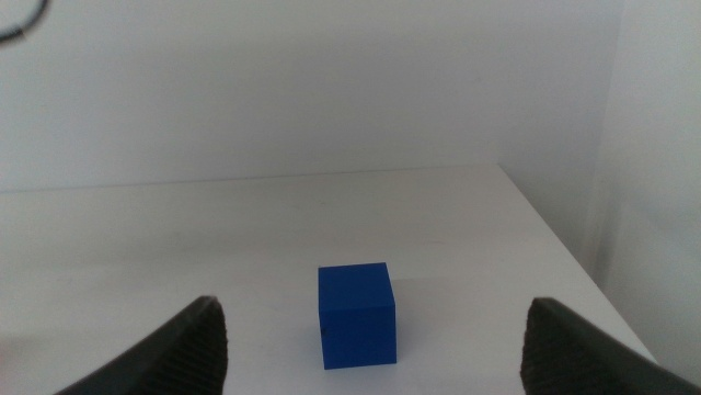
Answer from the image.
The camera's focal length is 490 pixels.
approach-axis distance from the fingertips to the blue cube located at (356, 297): 181mm.
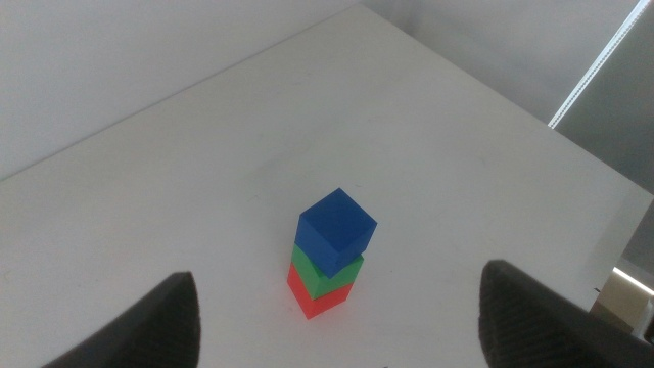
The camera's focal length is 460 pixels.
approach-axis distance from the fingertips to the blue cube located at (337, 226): 259mm.
